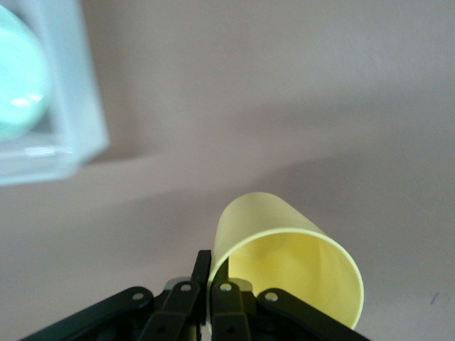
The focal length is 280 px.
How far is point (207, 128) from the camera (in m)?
0.303
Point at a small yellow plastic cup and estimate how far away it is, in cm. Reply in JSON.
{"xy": [275, 249], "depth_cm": 22.8}
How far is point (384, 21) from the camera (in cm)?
29.3
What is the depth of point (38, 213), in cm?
30.9
